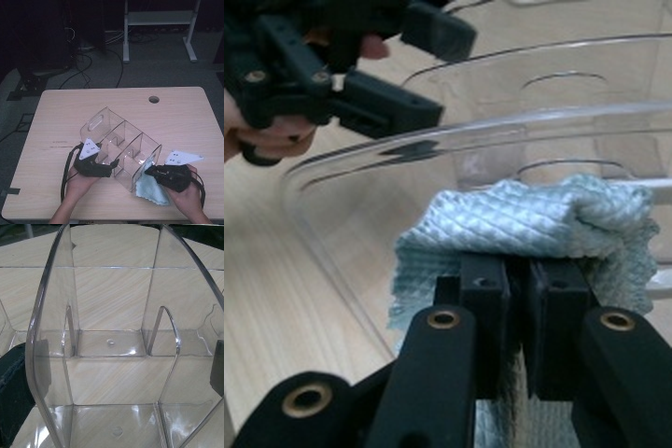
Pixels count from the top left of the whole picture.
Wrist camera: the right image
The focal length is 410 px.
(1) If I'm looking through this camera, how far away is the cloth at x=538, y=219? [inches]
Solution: 3.4
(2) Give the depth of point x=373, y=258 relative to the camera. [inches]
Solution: 10.5
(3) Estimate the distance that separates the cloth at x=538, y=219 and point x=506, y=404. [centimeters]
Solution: 3.9
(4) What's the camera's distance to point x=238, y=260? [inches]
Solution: 11.5
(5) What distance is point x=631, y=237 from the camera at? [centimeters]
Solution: 10.0
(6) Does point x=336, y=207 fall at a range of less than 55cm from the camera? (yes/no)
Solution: Yes
